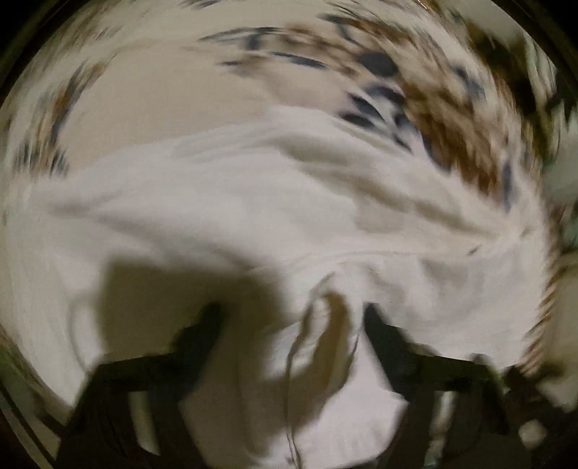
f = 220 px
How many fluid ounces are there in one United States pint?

There are 16 United States fluid ounces in one United States pint.

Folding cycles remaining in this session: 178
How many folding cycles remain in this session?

There are 178 folding cycles remaining in this session.

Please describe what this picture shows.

The picture shows a close view of crumpled pale fabric lying on a patterned cloth, with the dark, blurred fingers of a gripper near the bottom edge.

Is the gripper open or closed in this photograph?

Open

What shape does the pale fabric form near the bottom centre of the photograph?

A raised, narrow fold

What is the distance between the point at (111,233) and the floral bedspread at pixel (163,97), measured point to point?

98 millimetres.

